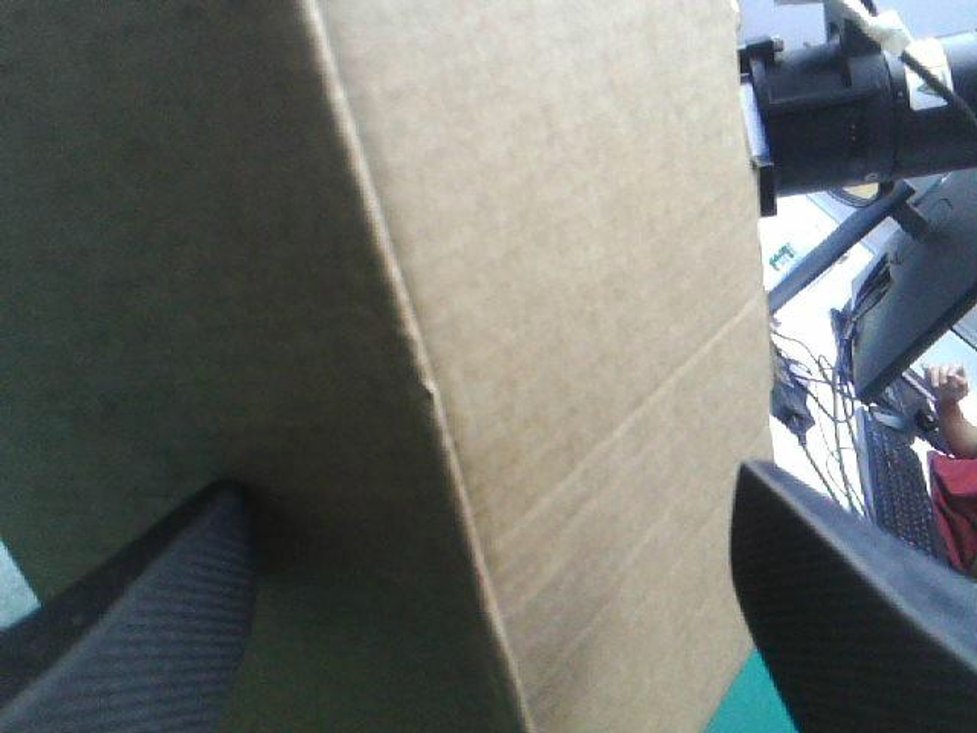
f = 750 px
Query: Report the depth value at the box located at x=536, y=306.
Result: I'd estimate 0.122 m.
